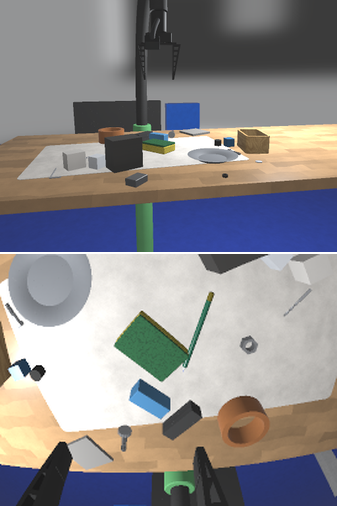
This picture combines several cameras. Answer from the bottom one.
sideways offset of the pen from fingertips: Right: 7.5 centimeters
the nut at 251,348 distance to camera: 33.5 centimeters
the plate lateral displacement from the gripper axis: Left: 15.4 centimeters
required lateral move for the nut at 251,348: Right
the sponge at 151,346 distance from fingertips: 20.8 centimeters
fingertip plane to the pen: 22.9 centimeters
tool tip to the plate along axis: 23.2 centimeters
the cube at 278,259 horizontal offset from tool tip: Right: 17.8 centimeters
